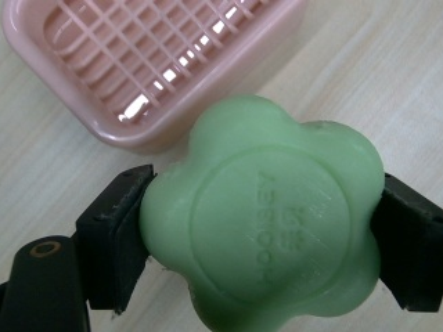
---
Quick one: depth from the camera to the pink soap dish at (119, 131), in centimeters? 12cm
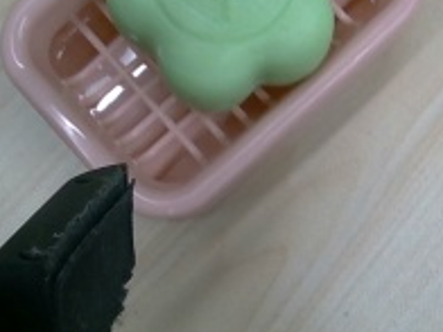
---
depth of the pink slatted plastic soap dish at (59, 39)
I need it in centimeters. 16cm
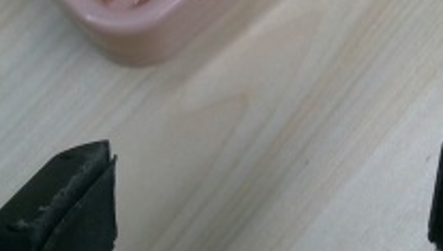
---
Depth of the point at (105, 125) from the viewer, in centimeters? 17cm
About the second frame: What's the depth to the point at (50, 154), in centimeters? 18cm
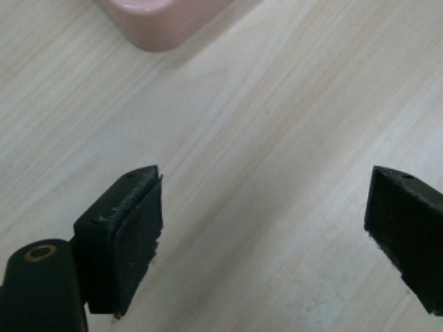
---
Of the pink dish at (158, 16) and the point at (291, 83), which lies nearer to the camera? The pink dish at (158, 16)
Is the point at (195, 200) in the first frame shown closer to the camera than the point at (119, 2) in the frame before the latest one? Yes
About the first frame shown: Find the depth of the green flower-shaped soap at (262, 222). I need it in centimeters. 7cm
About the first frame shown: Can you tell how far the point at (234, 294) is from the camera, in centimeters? 7cm
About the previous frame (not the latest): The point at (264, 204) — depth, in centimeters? 17cm
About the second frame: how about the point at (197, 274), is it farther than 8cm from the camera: Yes
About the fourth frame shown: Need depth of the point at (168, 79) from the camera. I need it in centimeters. 17cm
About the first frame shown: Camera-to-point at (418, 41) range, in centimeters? 15cm
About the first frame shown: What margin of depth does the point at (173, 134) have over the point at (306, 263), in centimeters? 7cm
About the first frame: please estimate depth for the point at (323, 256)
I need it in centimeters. 7cm
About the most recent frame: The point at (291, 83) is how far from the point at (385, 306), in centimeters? 13cm
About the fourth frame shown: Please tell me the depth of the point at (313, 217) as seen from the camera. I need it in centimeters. 16cm
